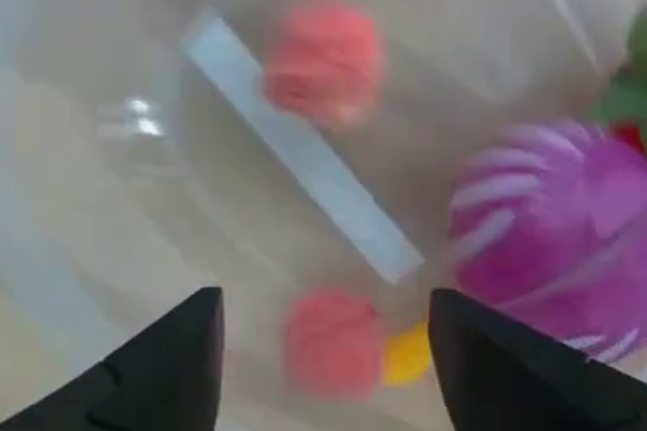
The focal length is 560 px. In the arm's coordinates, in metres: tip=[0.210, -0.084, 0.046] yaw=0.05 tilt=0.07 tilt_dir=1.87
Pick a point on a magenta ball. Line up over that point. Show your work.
Magenta ball: at (564, 251)
Spot straight below the gripper: (330, 229)
Error right in the picture ≈ 0.047 m
Error up in the picture ≈ 0.009 m (measured parallel to the ground, though from here the point appears below the landing spot)
Picture right, in the arm's axes = (cos(yaw), sin(yaw)) = (cos(0.05), sin(0.05)) = (0.999, 0.050)
Picture up, in the arm's axes = (-sin(yaw), cos(yaw)) = (-0.050, 0.999)
Move = error right × picture right + error up × picture up = 0.047 × (0.999, 0.050) + 0.009 × (-0.050, 0.999) = (0.047, 0.011) m
Goal = tip + move = (0.210, -0.084) + (0.047, 0.011) = (0.257, -0.073) m
Distance to move = √(0.047² + 0.011²) = 0.048 m
Lined up before moving (within 0.02 m)? 0.048 ≥ 0.02, so no
